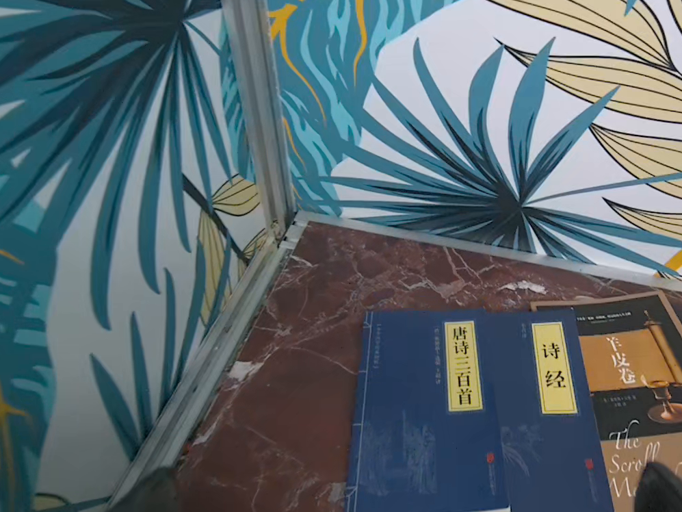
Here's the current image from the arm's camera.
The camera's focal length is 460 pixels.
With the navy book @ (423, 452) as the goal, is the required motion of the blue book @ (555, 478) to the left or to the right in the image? left
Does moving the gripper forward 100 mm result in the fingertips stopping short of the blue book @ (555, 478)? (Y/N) Y
